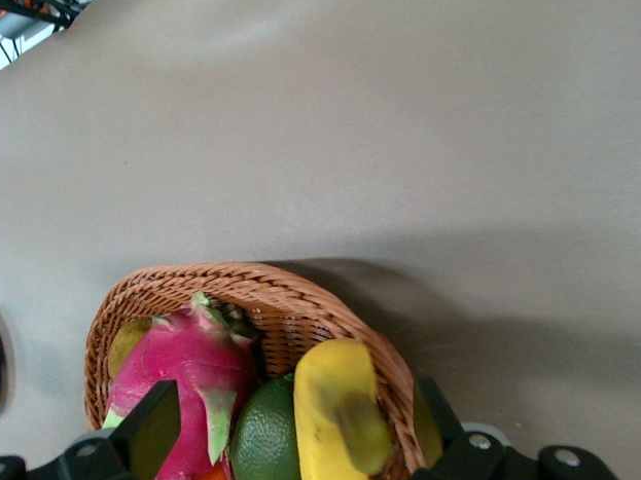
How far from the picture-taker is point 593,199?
20.6 cm

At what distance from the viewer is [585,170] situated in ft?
0.681

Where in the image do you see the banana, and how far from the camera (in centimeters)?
(335, 417), 14.3 centimeters

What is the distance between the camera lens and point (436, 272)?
0.254 meters

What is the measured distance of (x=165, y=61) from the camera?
39.1cm

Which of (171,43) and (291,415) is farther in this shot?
(171,43)

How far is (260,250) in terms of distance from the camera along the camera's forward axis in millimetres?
333

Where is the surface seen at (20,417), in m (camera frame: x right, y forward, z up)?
(-0.468, 0.616, -0.277)

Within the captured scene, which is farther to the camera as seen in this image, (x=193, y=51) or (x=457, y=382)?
(x=193, y=51)

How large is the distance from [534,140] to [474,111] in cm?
3.8

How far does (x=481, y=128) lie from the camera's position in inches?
9.26

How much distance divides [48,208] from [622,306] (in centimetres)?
62.4

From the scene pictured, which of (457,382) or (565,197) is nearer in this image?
(565,197)

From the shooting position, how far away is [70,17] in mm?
482

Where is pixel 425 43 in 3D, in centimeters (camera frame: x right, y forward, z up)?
(6.7, 25.1, 12.4)

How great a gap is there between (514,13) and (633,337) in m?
0.186

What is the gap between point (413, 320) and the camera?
26.3 centimetres

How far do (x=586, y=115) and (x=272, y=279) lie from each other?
0.196 meters
